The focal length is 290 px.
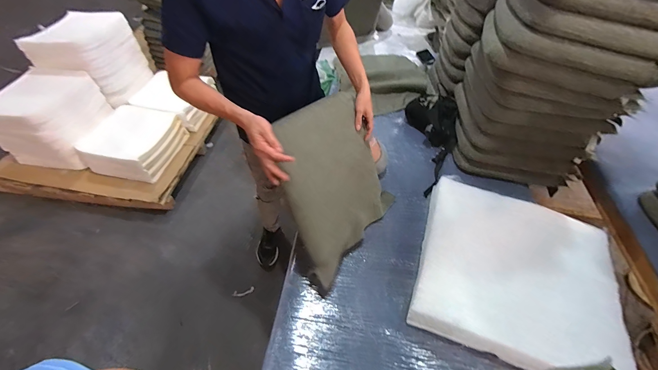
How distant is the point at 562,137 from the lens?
1067mm

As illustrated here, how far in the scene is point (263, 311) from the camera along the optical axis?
1418 mm

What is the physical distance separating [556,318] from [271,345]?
0.751 m

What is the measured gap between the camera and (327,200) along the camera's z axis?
0.822 meters

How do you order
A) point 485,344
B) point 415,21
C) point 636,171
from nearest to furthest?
point 485,344 < point 636,171 < point 415,21

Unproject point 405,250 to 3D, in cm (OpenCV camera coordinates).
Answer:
(25.1, 21.4, 95.3)

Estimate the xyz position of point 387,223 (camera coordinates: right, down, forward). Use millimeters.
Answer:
(205, 134, 1021)

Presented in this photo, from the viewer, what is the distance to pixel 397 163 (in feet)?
4.070

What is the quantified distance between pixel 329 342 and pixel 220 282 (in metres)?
0.941

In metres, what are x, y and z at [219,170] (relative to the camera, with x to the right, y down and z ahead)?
(-0.755, -0.101, 2.010)

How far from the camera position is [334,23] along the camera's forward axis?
0.922 metres

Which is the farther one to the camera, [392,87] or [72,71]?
[72,71]

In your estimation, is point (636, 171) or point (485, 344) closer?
point (485, 344)

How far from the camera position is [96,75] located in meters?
1.813

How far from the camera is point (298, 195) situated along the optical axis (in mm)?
762

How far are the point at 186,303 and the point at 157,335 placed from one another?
0.567 feet

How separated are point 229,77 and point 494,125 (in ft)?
3.100

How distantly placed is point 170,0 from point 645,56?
3.980 feet

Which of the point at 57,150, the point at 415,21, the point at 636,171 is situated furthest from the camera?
the point at 415,21

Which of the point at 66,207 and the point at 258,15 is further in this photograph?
the point at 66,207

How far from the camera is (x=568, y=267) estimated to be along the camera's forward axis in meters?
0.864

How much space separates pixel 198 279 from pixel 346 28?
1387 millimetres

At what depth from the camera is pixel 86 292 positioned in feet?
4.654
